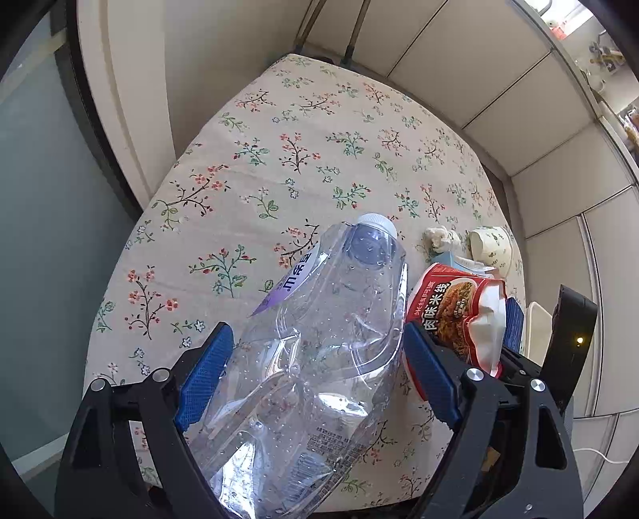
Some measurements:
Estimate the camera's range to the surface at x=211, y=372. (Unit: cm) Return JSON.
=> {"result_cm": 8.4}
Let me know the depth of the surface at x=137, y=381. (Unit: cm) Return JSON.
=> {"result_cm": 14.5}
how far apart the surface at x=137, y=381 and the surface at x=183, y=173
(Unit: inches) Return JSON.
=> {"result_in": 7.8}
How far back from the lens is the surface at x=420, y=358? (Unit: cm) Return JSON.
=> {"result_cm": 9.3}
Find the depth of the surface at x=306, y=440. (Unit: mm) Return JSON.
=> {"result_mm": 83}
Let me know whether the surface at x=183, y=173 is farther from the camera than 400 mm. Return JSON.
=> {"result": false}
